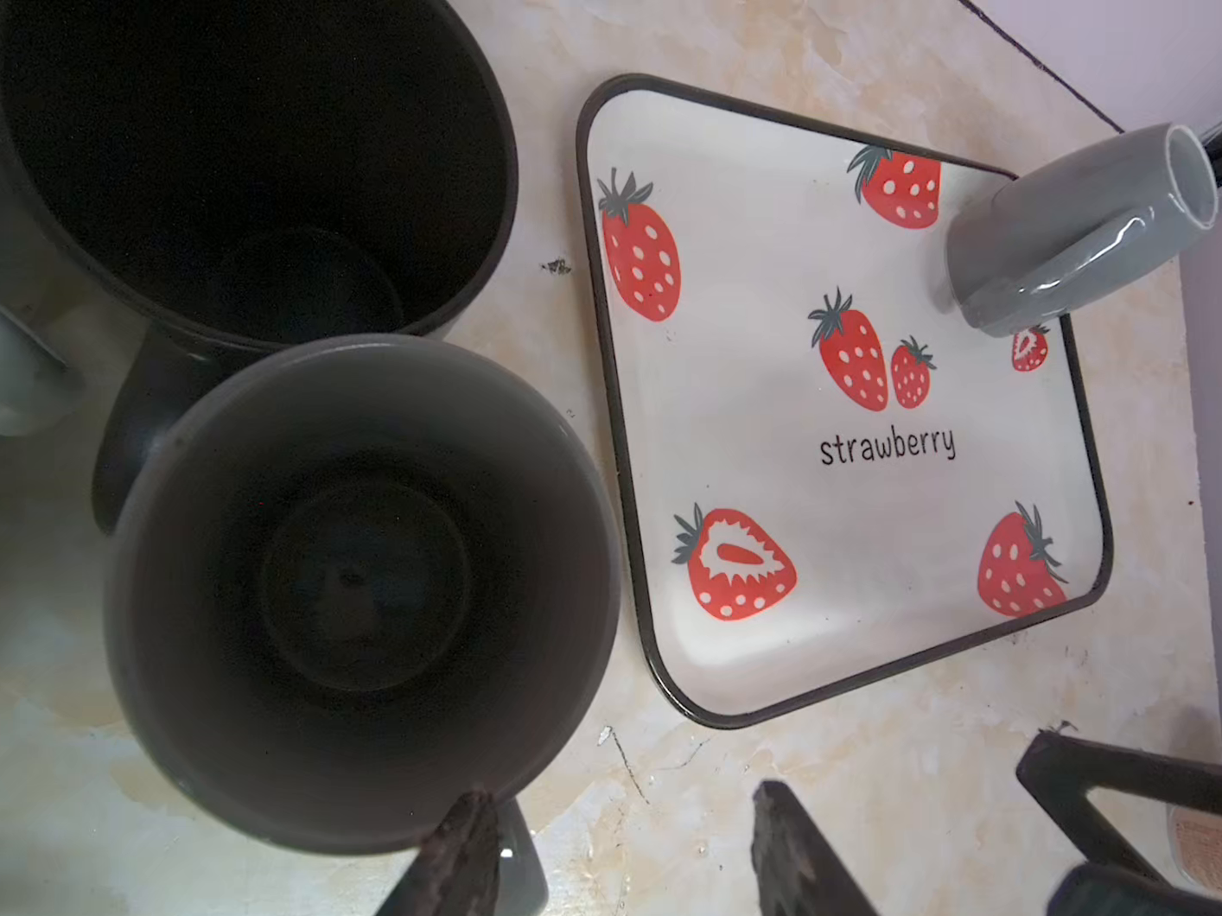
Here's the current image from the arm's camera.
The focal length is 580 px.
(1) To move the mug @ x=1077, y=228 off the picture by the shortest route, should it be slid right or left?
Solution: right
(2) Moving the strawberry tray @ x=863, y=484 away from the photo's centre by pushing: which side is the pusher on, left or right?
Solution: left
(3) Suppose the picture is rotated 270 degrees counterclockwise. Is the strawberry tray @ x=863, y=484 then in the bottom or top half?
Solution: bottom
